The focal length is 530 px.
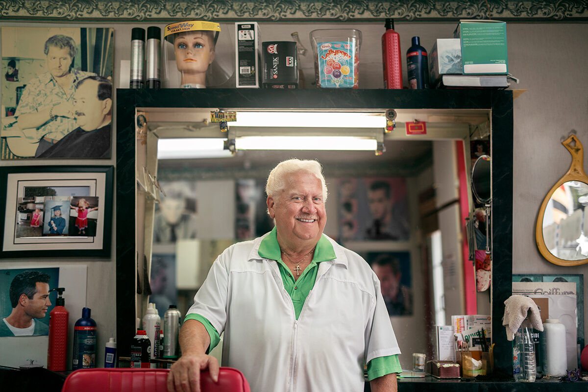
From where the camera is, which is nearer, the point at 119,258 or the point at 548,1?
the point at 119,258

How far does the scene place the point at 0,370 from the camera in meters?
2.69

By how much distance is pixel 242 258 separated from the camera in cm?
239

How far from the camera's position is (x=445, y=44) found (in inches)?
111

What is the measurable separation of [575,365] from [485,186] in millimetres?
1174

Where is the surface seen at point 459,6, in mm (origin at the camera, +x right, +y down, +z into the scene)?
(1028, -1181, 3291)

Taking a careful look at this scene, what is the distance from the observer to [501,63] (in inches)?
110

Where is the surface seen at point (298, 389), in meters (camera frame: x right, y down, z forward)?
(0.02, 0.79, 2.16)

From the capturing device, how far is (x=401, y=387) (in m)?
2.65

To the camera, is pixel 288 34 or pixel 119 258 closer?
pixel 119 258

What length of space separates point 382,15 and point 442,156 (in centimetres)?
97

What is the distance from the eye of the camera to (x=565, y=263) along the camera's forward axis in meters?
3.13

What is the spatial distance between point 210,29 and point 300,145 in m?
0.80

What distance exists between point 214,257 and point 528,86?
7.11 ft

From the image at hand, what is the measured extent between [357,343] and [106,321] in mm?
1584

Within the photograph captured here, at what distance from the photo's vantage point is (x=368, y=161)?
121 inches

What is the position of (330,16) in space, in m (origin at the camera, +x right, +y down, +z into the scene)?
(0.23, -1.12, 3.31)

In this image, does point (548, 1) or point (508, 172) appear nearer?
point (508, 172)

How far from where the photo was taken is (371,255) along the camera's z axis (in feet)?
9.91

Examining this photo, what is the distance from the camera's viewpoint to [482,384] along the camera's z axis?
8.71 ft

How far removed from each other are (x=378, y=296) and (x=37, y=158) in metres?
2.17
